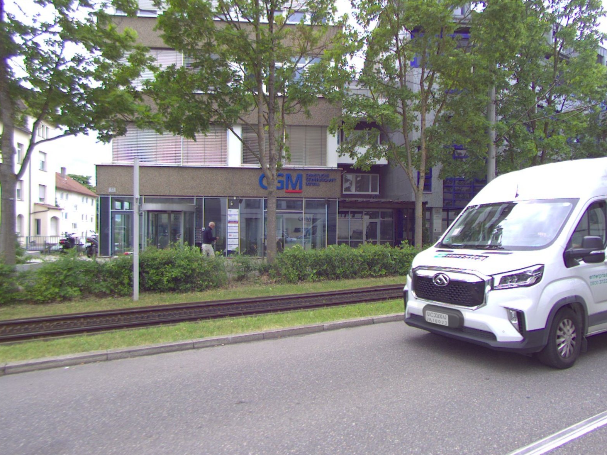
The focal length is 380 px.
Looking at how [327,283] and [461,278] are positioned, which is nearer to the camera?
[461,278]

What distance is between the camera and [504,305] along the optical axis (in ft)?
15.2

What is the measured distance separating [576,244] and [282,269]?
754 centimetres

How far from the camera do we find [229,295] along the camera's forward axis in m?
9.05

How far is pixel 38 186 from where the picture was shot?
4126 centimetres

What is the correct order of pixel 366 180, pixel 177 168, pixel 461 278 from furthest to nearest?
pixel 366 180, pixel 177 168, pixel 461 278

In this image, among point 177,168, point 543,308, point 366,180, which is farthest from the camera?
point 366,180

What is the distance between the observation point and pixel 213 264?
10356 mm

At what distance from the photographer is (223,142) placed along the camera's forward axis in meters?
17.9

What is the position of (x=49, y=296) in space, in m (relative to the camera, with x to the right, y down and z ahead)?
(-5.45, 1.42, 8.01)

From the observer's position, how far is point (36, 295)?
7.82 meters

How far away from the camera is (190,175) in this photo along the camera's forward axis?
17.6m

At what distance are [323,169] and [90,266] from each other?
11.7 m

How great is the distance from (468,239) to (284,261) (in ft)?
20.0

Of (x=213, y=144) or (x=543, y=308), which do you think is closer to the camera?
(x=543, y=308)

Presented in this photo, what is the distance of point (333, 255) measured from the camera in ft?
39.6

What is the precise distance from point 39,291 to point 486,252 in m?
8.55

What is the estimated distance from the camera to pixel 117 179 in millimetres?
17312

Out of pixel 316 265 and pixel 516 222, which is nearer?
pixel 516 222

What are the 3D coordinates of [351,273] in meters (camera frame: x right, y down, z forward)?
(1.54, 1.44, 12.31)

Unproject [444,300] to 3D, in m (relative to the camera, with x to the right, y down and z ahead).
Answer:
(1.90, 0.95, 5.18)

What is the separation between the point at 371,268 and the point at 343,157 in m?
16.3

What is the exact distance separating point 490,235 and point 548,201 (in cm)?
145
